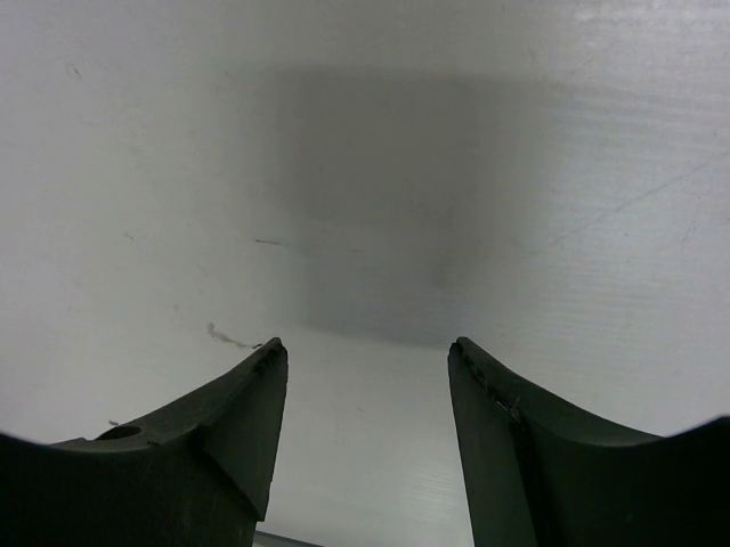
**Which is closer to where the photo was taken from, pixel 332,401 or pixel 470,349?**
Pixel 470,349.

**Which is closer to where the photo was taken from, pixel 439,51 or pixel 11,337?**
Pixel 439,51.

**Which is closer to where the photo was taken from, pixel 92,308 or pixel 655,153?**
Pixel 655,153.

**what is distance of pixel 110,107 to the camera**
14.9 centimeters.

